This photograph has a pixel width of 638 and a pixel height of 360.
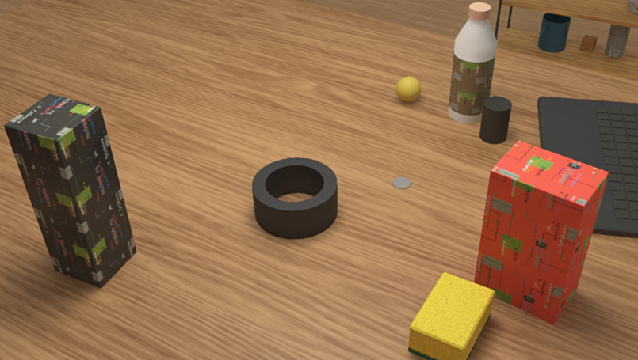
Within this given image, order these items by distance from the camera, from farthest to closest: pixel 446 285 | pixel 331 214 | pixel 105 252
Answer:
pixel 331 214 > pixel 105 252 > pixel 446 285

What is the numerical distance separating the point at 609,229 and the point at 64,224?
0.652 m

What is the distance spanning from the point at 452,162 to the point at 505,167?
294 mm

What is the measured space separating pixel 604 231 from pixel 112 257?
60.2 centimetres

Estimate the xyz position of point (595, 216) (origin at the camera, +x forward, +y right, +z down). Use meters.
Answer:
(0.767, 0.290, 0.038)

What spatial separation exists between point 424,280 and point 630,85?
0.574 metres

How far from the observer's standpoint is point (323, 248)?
2.987 ft

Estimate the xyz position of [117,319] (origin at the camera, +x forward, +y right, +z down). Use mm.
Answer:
(827, -228, 158)

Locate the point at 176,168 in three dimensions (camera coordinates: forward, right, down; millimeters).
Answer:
(1050, -205, -17)

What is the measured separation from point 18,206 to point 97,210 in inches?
9.23

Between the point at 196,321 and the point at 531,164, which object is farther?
the point at 196,321

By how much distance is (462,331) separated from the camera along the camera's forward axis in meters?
0.749

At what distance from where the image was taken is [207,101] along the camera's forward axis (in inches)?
46.85

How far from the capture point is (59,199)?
79.3 centimetres

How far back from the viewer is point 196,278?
87.5 cm

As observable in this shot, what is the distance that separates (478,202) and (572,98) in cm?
29.9

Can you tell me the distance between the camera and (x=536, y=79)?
1.216 meters

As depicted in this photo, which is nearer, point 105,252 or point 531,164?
point 531,164

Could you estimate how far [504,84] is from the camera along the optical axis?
1.207 m

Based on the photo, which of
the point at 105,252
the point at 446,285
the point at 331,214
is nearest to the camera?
the point at 446,285

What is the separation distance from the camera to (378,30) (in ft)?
4.502

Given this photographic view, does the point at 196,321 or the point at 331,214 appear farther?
the point at 331,214

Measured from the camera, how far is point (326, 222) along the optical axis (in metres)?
0.931
